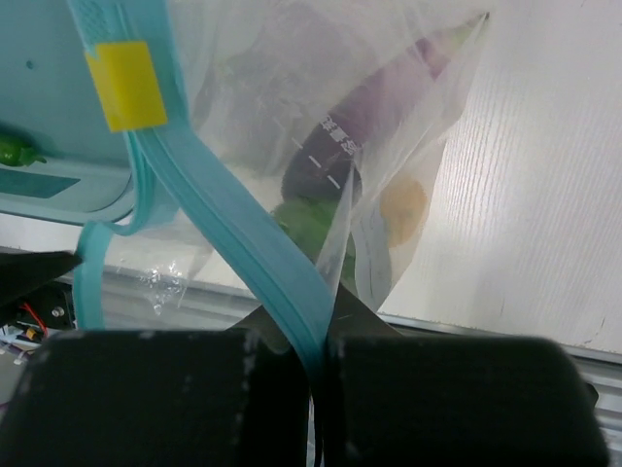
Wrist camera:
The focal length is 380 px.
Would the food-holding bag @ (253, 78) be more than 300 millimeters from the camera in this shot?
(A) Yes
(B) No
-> A
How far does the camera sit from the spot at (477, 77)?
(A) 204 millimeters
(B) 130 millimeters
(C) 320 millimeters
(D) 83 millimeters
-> C
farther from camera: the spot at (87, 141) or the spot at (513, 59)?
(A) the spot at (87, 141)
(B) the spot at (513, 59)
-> A
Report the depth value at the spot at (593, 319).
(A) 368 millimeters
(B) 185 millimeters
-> A
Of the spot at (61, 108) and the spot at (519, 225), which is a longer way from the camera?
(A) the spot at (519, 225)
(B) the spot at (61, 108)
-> B
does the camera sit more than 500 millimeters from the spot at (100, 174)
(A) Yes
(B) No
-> B
